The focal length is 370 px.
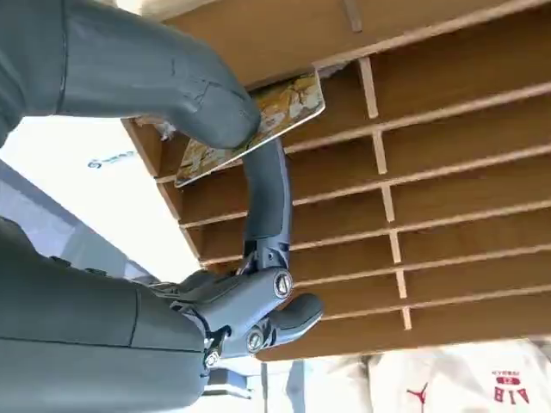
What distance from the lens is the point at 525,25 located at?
165 mm

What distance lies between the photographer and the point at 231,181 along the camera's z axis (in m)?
0.189

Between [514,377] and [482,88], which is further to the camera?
[514,377]

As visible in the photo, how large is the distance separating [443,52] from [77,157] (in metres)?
0.212

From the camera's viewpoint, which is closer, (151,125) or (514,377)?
(151,125)

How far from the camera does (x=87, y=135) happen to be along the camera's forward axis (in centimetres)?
21.3

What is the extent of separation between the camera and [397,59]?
0.173m

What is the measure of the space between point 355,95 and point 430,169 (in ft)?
0.149

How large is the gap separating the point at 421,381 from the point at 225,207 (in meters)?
0.794

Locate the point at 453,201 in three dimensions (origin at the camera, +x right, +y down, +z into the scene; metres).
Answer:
(0.082, -0.002, 0.180)

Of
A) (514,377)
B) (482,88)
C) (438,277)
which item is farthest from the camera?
(514,377)

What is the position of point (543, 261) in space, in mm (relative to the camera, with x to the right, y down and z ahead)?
(137, 28, 201)

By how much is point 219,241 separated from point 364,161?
8.5 centimetres

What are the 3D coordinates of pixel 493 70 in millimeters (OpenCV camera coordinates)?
(88, -55, 157)

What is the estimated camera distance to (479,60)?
16.1 cm

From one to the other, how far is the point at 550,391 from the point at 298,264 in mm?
834

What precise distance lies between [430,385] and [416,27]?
0.829m

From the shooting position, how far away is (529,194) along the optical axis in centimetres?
17.3

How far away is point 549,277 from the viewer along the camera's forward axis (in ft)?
0.642

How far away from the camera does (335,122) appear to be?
0.162 m

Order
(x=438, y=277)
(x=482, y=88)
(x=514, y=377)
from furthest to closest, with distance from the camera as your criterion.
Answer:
(x=514, y=377), (x=438, y=277), (x=482, y=88)

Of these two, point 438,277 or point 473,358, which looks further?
point 473,358

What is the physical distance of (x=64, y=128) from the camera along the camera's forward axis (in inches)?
8.13
